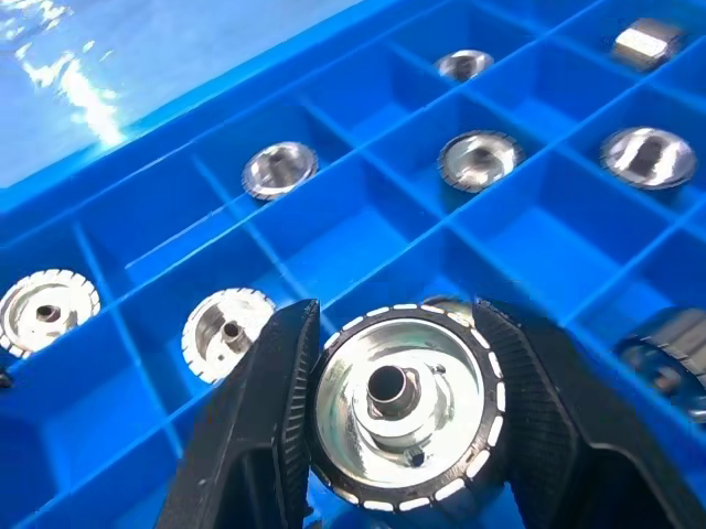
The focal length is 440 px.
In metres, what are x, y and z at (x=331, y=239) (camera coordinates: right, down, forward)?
(-0.006, -0.011, 0.202)

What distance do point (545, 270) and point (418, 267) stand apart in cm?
5.8

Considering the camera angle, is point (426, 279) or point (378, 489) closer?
point (378, 489)

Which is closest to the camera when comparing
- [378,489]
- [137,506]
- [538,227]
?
[378,489]

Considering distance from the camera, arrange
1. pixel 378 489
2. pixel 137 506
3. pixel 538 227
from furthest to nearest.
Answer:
1. pixel 538 227
2. pixel 137 506
3. pixel 378 489

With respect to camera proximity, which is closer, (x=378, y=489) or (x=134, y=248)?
(x=378, y=489)

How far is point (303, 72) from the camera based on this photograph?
20.3 cm

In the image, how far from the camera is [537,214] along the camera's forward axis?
195 mm

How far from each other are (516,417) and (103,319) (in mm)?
144

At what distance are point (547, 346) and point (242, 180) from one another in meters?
0.174

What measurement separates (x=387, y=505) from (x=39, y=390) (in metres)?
0.151

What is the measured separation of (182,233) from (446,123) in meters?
0.136

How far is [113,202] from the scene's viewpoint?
0.600 feet

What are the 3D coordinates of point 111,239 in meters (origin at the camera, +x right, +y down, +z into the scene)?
(-0.104, -0.010, 0.194)

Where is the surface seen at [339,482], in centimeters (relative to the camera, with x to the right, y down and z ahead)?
(-0.1, 3.6, 7.1)

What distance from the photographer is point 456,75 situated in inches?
8.91

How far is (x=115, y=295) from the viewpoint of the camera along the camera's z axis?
167 millimetres

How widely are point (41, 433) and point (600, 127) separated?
0.258 metres

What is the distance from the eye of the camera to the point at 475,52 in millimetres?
224

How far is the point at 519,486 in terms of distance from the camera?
0.072 m

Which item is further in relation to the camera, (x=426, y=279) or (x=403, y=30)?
(x=403, y=30)

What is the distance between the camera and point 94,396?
17.4 cm

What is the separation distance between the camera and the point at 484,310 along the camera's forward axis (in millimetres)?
92
